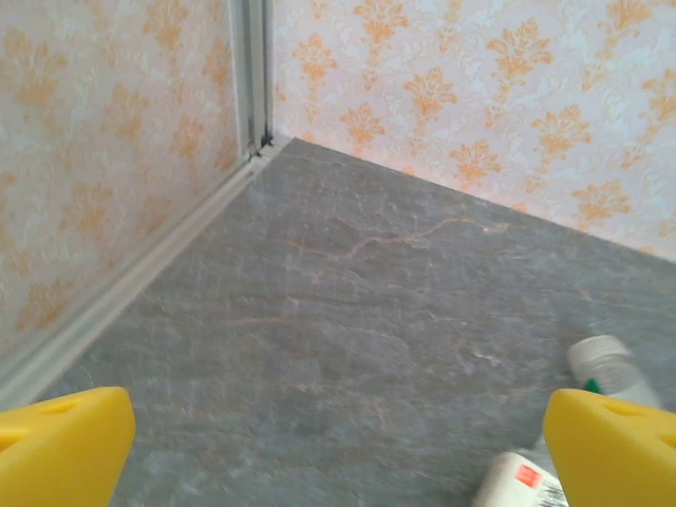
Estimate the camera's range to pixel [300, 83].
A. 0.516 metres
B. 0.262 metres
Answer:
A
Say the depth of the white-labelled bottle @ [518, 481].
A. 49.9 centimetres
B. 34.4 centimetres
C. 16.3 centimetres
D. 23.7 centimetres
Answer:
D
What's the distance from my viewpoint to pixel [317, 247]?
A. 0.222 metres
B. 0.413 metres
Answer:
B
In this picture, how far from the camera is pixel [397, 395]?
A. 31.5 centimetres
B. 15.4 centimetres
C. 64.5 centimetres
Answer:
A
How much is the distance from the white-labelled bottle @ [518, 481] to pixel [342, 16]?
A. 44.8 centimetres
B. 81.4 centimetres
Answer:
A
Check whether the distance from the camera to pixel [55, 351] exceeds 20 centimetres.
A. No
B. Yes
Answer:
B
